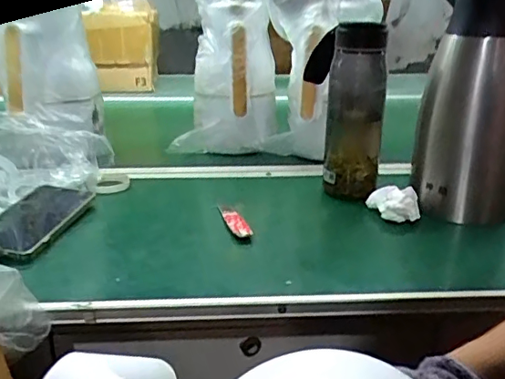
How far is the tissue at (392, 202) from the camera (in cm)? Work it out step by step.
Edge pixels: (365, 204), (418, 204)
True size ≈ 6.6 cm
Apparent size = 418 - 365 = 53 px
Focal length ≈ 530 px
Distance from the camera = focal length × true size / apparent size = 530 × 6.6 / 53 = 66.0 cm
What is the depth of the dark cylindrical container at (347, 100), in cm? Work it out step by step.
Edge pixels: (347, 22), (347, 198)
True size ≈ 24.3 cm
Apparent size = 198 - 22 = 176 px
Distance from the camera = focal length × true size / apparent size = 530 × 24.3 / 176 = 73.2 cm
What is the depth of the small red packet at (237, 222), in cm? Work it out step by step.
Edge pixels: (227, 210), (245, 237)
True size ≈ 4.0 cm
Apparent size = √((245 - 227)² + (237 - 210)²) = 32 px
Distance from the camera = focal length × true size / apparent size = 530 × 4.0 / 32 = 66.2 cm
